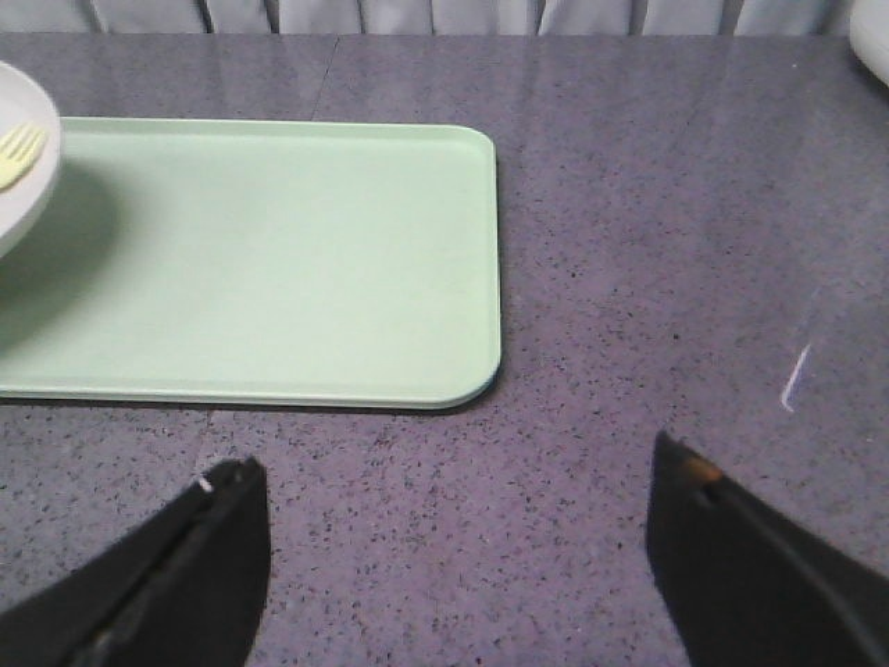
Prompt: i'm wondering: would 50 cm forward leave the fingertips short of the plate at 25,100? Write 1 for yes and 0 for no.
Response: 0

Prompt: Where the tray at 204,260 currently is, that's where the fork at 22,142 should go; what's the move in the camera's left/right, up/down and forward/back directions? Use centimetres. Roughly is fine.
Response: 10 to the right / 6 down / 2 forward

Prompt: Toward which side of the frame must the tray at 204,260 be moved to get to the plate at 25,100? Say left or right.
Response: left

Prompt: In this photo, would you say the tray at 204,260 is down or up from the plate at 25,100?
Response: down

